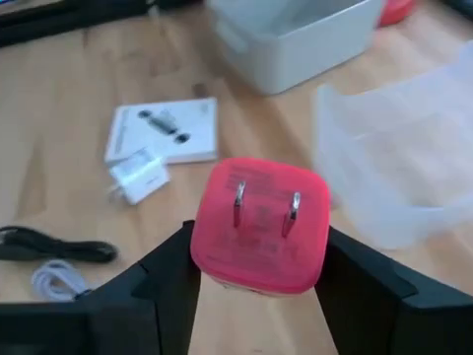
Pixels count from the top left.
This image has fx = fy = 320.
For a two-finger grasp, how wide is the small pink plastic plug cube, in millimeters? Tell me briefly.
About 33 mm.
